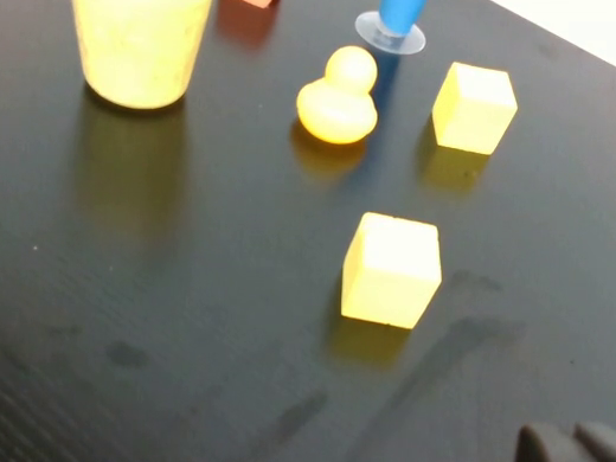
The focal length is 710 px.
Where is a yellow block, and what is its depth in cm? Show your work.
Location: (391, 268)
Opposite edges: (382, 322), (402, 219)
Apparent size = √((402 − 382)² + (322 − 219)²) = 105 px
Real size ≈ 4.8 cm
Depth = focal length × real size / apparent size = 710 × 4.8 / 105 = 32.5 cm
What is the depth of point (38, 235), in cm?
31.5
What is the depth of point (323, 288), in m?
0.33
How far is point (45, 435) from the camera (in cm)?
25.4
